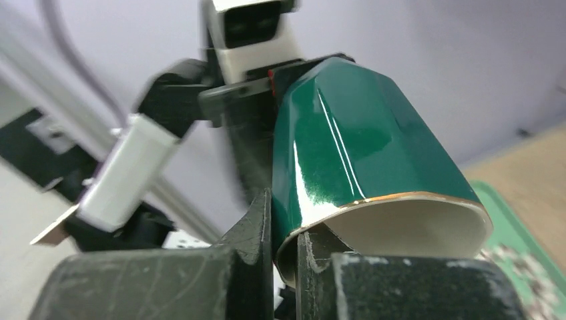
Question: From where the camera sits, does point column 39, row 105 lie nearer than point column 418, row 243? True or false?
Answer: False

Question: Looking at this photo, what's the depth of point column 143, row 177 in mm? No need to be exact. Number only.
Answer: 346

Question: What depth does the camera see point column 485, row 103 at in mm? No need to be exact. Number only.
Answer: 603

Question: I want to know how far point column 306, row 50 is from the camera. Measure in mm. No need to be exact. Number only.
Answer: 563

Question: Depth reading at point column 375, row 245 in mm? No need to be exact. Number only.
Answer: 146

